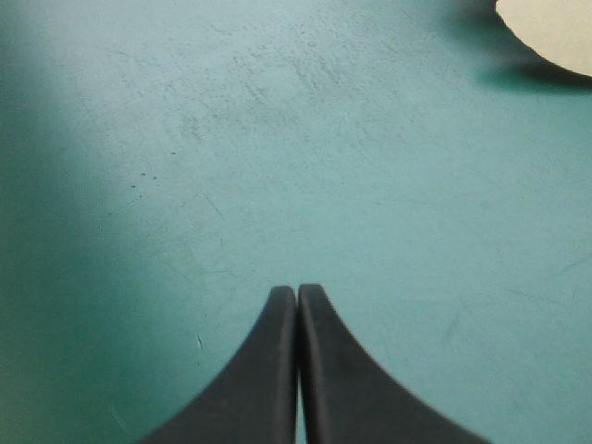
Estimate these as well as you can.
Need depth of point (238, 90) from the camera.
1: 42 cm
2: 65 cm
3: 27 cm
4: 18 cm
1

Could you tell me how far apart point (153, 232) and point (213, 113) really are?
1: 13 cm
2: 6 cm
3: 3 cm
1

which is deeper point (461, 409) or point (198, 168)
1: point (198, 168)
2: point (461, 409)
1

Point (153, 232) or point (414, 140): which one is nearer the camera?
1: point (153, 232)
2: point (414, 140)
1

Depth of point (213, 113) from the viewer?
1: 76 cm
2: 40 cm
2

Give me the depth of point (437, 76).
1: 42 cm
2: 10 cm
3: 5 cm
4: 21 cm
1

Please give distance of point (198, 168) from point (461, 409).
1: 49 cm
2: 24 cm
2

